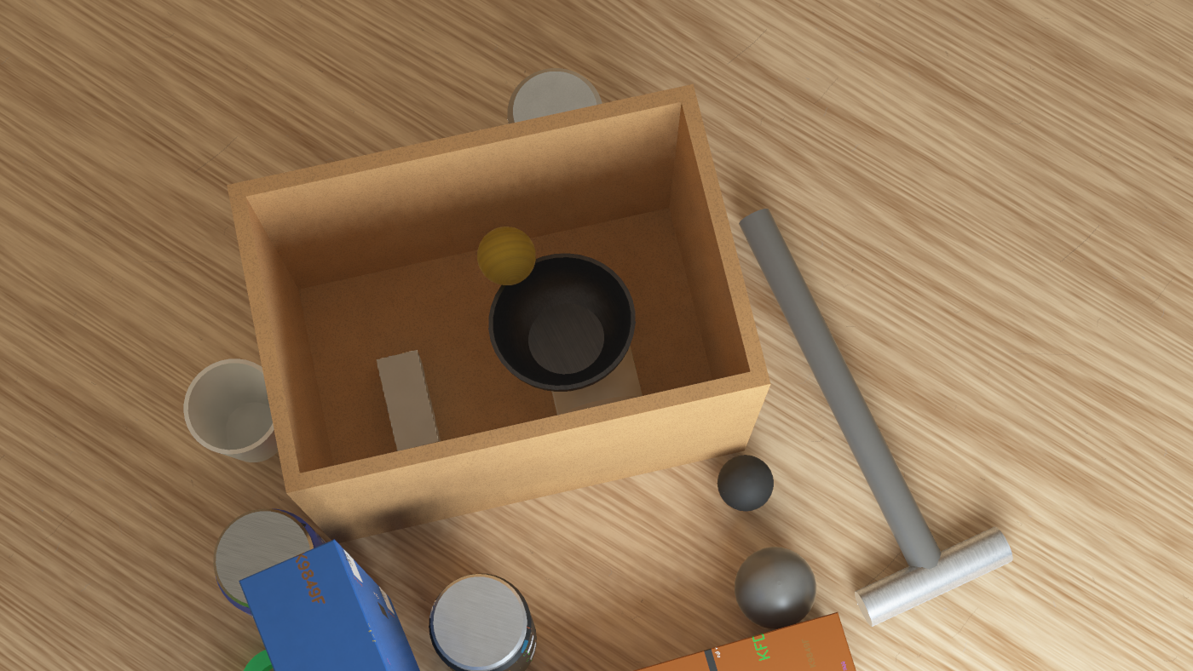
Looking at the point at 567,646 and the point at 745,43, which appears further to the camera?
the point at 745,43

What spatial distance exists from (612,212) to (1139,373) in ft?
1.32

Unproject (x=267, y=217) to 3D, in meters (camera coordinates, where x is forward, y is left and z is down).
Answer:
(1.246, 0.213, -0.077)

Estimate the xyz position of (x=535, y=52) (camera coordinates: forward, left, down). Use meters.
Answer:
(1.459, 0.046, -0.215)

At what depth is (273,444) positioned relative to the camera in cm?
133.9

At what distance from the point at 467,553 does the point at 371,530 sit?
0.07 metres

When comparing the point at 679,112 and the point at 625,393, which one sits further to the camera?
the point at 625,393

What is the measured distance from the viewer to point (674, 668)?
1280 millimetres

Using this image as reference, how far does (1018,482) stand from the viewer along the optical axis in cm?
137.8

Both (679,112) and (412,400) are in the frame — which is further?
(412,400)

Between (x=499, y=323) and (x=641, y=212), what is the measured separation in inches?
6.53

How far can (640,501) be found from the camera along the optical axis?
1.38 meters

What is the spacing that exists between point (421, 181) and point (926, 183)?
15.95 inches

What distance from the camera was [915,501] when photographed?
4.446ft

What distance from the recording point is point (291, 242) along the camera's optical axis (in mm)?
1304

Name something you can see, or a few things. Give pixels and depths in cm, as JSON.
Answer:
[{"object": "hammer", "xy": [869, 448], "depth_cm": 135.8}, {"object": "bowl", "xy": [562, 323], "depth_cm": 133.6}]

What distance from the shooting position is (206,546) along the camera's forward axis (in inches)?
53.82

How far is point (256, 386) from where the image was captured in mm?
1352
